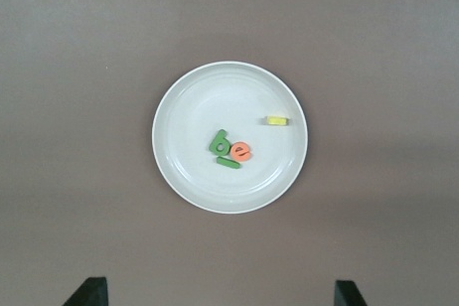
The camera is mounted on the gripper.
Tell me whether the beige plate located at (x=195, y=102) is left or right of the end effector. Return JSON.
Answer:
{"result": "left"}
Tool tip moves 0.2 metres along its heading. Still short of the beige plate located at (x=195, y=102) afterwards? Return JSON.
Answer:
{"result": true}
